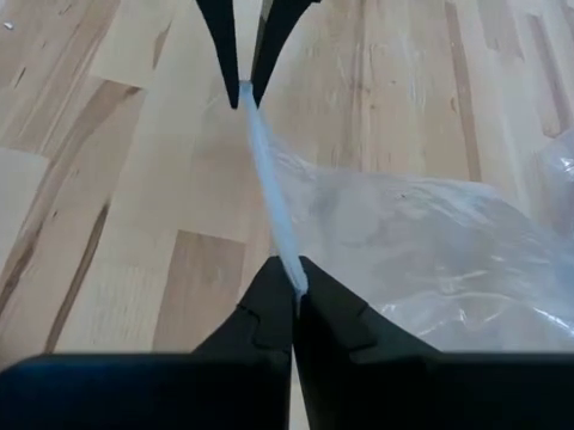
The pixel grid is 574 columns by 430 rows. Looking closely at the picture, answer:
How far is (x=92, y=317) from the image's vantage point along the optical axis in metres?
0.203

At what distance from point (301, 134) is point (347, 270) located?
0.358 feet

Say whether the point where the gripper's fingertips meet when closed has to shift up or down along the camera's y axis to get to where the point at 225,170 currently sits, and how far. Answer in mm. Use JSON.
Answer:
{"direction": "up", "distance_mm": 49}

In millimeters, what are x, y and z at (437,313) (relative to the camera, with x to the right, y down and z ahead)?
(100, 66, 269)

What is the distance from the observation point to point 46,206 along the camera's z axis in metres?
0.220

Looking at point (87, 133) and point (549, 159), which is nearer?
point (87, 133)

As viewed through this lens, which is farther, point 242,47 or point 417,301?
point 242,47

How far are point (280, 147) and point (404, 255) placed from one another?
4.62 inches

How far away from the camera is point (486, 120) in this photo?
36.8 centimetres

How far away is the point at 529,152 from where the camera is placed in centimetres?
36.6

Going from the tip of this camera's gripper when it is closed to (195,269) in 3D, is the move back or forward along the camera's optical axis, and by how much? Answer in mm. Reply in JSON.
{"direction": "forward", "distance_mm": 122}

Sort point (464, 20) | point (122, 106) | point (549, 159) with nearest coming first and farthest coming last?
1. point (122, 106)
2. point (549, 159)
3. point (464, 20)

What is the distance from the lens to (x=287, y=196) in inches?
10.76

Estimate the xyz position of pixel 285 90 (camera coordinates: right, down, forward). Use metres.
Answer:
(-0.002, -0.101, 0.315)

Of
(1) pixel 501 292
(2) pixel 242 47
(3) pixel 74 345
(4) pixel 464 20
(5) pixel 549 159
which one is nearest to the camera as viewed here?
(3) pixel 74 345

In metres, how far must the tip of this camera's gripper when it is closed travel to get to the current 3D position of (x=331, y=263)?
0.155

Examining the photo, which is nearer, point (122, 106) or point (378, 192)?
point (122, 106)

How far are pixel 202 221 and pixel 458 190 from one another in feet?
0.676

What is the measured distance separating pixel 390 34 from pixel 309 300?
371 mm

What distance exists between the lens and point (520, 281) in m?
0.299

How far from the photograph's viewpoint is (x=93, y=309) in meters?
0.205

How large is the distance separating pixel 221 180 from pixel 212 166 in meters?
0.013

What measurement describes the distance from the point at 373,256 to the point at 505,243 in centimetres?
11.4

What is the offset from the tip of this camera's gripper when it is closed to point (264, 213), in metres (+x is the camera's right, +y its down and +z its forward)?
(-0.016, -0.020, 0.153)

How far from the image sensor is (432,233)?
297 mm

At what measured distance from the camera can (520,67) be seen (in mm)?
419

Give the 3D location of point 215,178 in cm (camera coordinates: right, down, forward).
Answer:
(-4.9, -2.5, 26.2)
